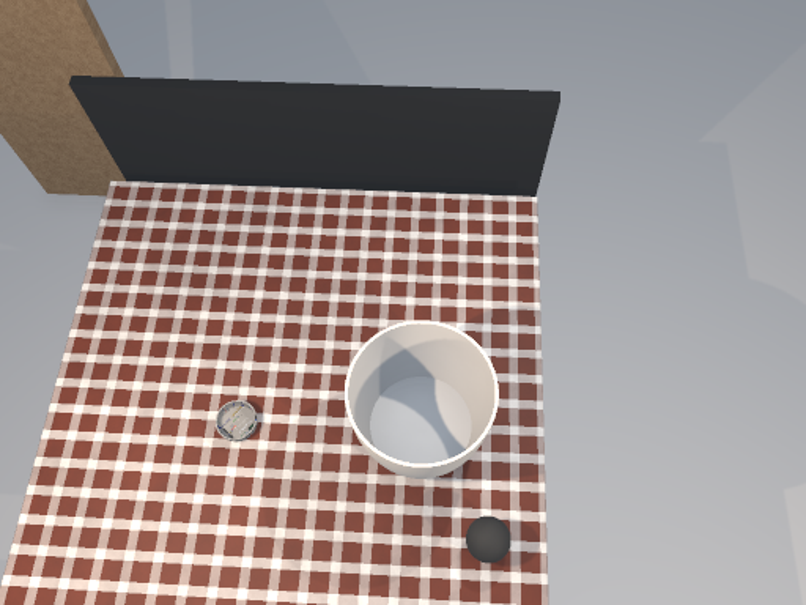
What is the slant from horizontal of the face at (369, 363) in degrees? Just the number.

85

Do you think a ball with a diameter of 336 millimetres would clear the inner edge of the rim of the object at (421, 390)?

no

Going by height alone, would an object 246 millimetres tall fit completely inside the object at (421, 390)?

no

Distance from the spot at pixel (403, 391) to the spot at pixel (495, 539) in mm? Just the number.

284

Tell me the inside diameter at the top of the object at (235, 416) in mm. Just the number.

61

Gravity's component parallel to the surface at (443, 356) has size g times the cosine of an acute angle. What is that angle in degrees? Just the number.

9

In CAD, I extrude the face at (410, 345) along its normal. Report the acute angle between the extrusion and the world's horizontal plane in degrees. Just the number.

7

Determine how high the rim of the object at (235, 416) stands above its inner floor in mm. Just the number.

17

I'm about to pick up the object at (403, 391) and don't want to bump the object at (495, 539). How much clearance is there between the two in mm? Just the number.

78

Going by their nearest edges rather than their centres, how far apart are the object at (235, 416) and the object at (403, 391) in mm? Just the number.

169

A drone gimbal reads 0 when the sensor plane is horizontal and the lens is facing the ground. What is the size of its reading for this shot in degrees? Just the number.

26

